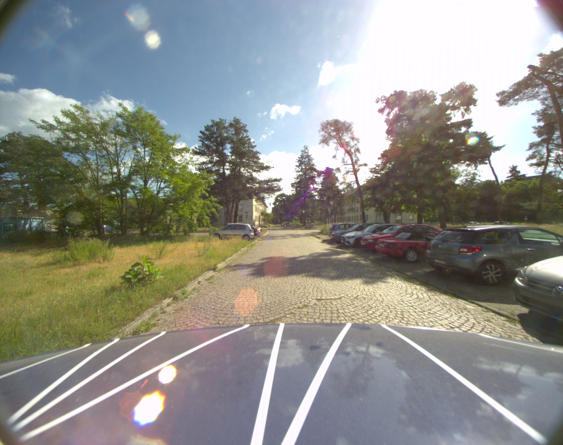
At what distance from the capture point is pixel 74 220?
13.7 metres

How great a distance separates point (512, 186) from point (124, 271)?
116m

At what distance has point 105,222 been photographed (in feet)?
43.6

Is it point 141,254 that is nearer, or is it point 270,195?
point 141,254

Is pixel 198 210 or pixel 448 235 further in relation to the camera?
pixel 198 210

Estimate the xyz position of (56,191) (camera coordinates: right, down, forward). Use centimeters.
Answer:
(-1465, -216, 1280)

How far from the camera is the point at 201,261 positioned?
7767 mm

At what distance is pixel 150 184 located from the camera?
15.6 meters

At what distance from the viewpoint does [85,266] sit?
696 centimetres

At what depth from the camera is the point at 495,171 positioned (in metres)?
33.5

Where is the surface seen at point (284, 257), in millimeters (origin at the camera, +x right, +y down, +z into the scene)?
(93, 1558, 9409)

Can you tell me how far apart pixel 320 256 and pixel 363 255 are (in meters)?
2.28

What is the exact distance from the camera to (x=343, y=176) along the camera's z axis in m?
33.8

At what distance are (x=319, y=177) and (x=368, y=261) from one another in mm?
53697

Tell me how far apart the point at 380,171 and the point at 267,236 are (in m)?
29.1

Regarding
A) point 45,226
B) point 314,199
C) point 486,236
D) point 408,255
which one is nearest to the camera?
point 486,236

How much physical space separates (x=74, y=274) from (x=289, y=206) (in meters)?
67.4

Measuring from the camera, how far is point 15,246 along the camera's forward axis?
10546 mm

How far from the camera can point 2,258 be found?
8.41 metres

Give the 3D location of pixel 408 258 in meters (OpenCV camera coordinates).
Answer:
(4.80, 1.28, 7.56)

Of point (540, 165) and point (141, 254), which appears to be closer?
point (141, 254)

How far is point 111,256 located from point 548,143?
65.3m

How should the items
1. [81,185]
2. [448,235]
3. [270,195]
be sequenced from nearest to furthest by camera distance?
[448,235] < [81,185] < [270,195]
